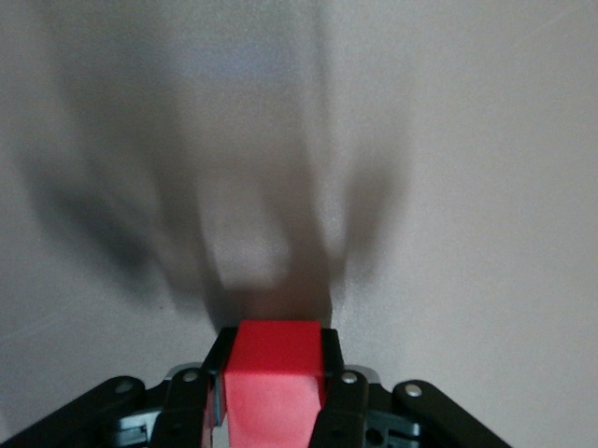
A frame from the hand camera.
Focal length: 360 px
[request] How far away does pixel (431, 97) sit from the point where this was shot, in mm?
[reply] About 123 mm.
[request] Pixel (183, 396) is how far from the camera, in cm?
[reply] About 10.7 cm.
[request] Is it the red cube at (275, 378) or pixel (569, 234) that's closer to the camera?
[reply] The red cube at (275, 378).
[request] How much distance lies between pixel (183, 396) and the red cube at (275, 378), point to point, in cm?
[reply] About 3.0 cm.
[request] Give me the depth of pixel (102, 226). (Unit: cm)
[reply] About 13.5 cm.
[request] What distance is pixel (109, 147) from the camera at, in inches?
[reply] About 4.9 in.
